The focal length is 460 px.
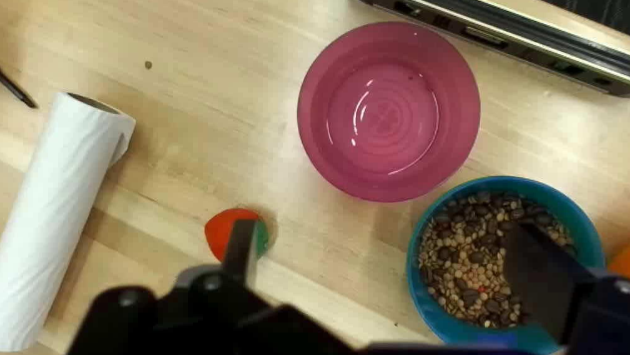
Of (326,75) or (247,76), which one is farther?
(247,76)

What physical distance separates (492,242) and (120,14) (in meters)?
0.339

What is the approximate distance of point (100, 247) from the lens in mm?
381

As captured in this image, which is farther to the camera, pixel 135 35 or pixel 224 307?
pixel 135 35

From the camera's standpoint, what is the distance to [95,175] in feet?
1.147

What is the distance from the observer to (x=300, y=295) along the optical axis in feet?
1.196

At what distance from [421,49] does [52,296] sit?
1.123 feet

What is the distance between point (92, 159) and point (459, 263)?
280mm

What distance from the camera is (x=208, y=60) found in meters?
0.368

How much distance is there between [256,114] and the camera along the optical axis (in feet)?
1.195

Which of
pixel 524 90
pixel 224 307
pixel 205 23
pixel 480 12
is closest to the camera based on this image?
pixel 224 307

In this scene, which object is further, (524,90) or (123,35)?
(123,35)

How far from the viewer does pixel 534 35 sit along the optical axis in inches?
12.26

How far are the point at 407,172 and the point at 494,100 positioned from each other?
8.3 centimetres

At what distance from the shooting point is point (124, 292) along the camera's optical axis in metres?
0.103

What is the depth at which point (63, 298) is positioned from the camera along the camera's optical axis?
0.385m

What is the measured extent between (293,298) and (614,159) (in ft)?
0.847

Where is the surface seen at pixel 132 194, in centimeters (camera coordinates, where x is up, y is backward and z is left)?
(-1.4, -37.8, 15.3)

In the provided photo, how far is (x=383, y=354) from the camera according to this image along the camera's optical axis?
8.8 centimetres

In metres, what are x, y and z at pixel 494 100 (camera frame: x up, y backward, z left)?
(0.056, -0.344, -0.132)

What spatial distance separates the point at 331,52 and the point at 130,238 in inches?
8.84

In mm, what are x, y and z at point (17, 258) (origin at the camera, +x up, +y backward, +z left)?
(-62, -341, 227)

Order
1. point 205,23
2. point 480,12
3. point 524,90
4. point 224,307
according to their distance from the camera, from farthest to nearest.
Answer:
point 205,23 > point 524,90 > point 480,12 > point 224,307
